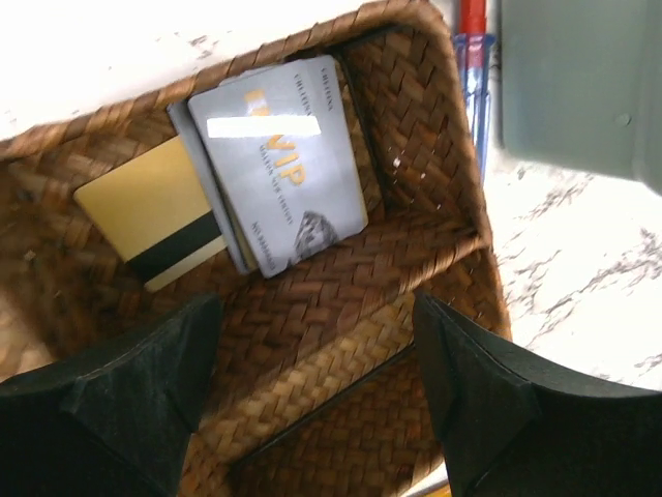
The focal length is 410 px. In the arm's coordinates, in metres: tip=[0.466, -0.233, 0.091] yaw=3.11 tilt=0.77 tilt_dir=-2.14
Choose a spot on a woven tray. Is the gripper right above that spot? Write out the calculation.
Woven tray: at (306, 330)
Going straight down, the gripper lands at: (277, 275)
Error right in the image ≈ -0.002 m
Error up in the image ≈ -0.013 m
Image right, in the arm's axes = (cos(yaw), sin(yaw)) = (cos(3.11), sin(3.11)) = (-1.000, 0.032)
Image up, in the arm's axes = (-sin(yaw), cos(yaw)) = (-0.032, -1.000)
Move = error right × image right + error up × image up = -0.002 × (-1.000, 0.032) + (-0.013) × (-0.032, -1.000) = (0.002, 0.013) m
Target = tip + move = (0.466, -0.233) + (0.002, 0.013) = (0.468, -0.220) m
Distance to move = √(0.002² + 0.013²) = 0.013 m
Lined up (within 0.02 m)? 0.013 < 0.02, so yes
